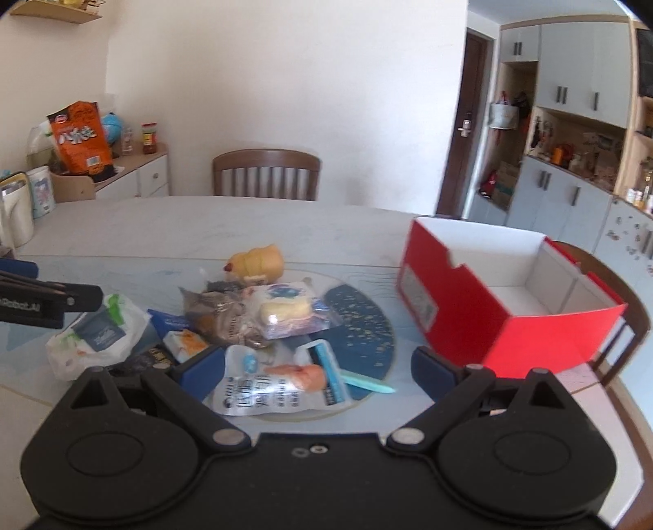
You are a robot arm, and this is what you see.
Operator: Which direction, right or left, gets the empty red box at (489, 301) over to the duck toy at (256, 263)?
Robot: left
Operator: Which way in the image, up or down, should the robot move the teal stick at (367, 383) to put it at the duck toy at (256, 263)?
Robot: up
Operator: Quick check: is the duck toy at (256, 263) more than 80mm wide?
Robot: no
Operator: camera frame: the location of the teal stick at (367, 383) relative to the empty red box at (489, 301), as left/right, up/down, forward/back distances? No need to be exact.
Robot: left: 100mm; down: 77mm; forward: 38mm
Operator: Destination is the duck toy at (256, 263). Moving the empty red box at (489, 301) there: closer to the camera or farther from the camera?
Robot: farther
